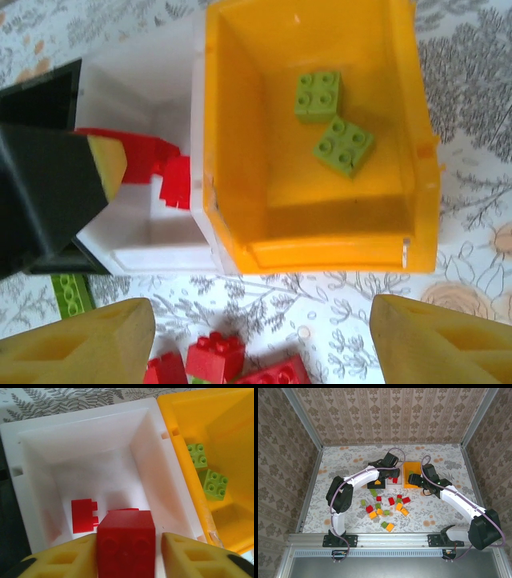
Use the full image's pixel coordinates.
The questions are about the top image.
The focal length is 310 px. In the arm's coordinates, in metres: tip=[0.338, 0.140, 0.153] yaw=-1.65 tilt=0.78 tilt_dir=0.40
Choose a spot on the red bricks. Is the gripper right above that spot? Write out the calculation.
Red bricks: pixel (214, 356)
Spot straight below the gripper: (344, 284)
Gap right in the picture ≈ -0.086 m
Gap up in the picture ≈ -0.047 m
Picture right, in the arm's axes = (cos(yaw), sin(yaw)) = (cos(-1.65), sin(-1.65)) = (-0.079, -0.997)
Picture up, in the arm's axes = (-sin(yaw), cos(yaw)) = (0.997, -0.079)
Move = gap right × picture right + gap up × picture up = -0.086 × (-0.079, -0.997) + (-0.047) × (0.997, -0.079) = (-0.040, 0.089) m
New position = tip + move = (0.338, 0.140) + (-0.040, 0.089) = (0.298, 0.229) m
Distance to move = √((-0.040)² + 0.089²) = 0.098 m
Lined up (within 0.02 m)? 0.098 ≥ 0.02, so no
